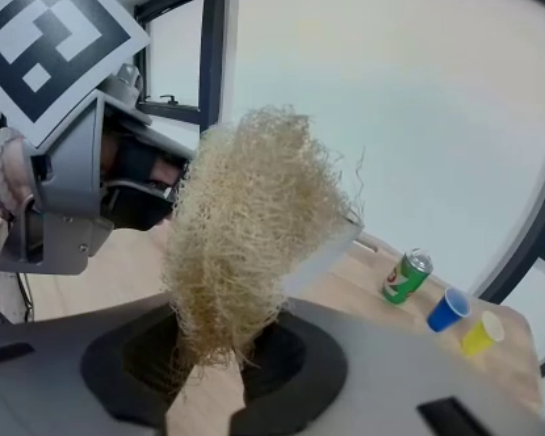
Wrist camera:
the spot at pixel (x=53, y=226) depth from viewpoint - 0.062 metres
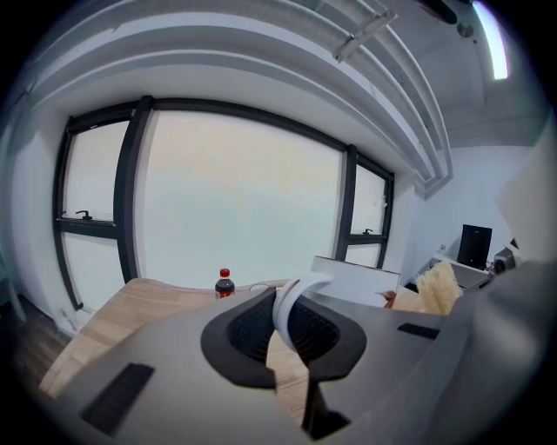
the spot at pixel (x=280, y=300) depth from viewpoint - 0.091 metres
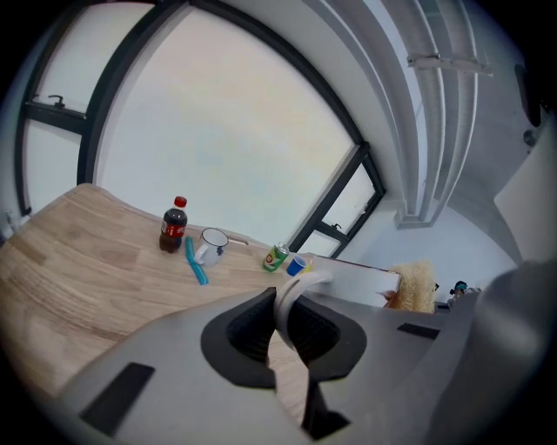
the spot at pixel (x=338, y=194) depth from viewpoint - 1.147 metres
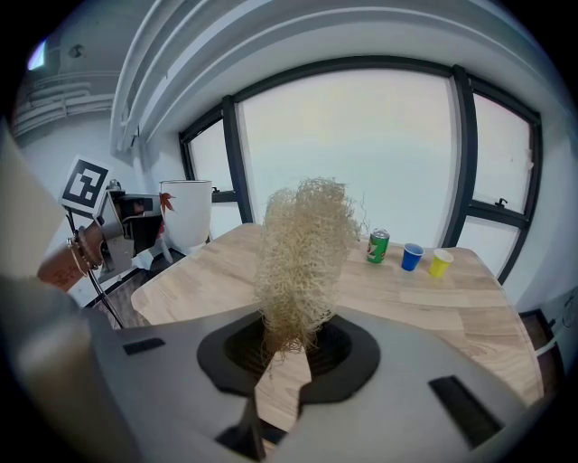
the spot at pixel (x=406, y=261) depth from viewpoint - 0.368 metres
